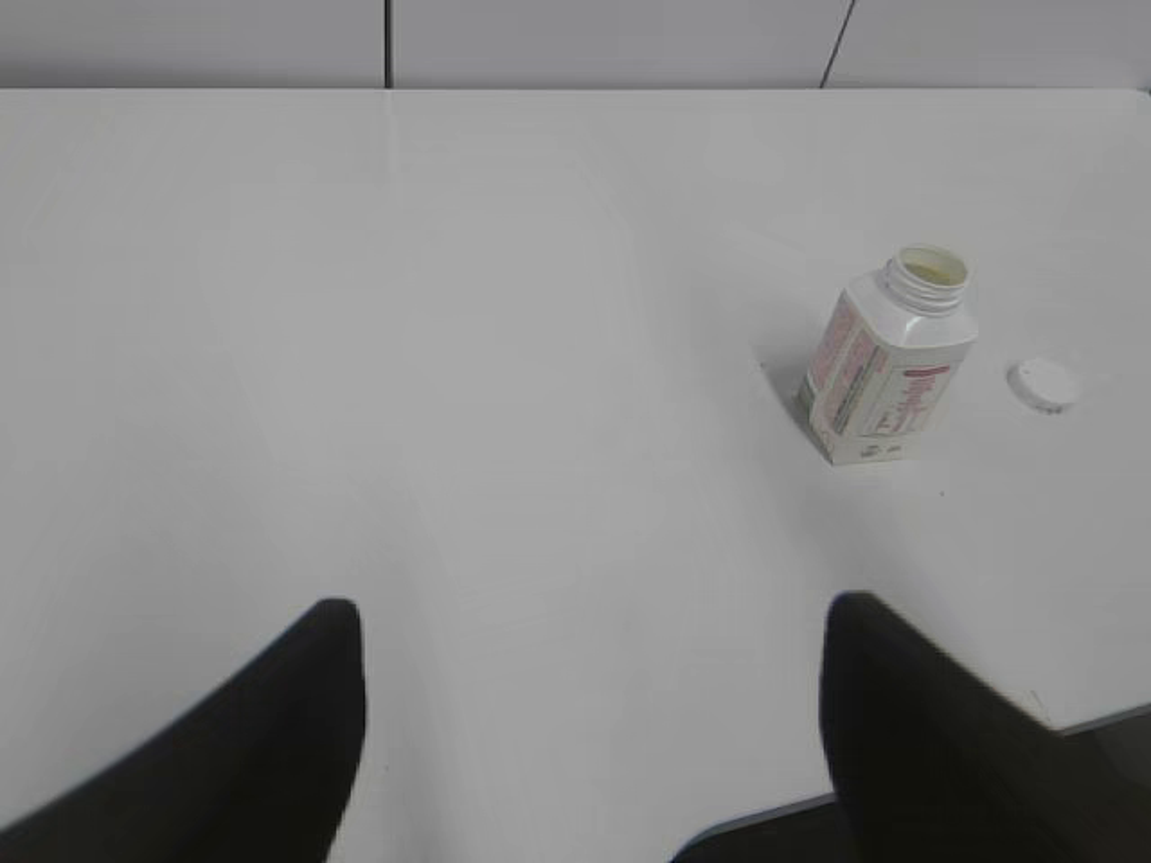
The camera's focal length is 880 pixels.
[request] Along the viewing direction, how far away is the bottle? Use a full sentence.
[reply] The camera depth at the bottle is 36.5cm.
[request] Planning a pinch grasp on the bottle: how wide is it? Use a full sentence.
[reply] The physical width of the bottle comes out to 5.5cm.
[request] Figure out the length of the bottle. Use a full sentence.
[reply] In real life, the bottle is about 10.4cm long.
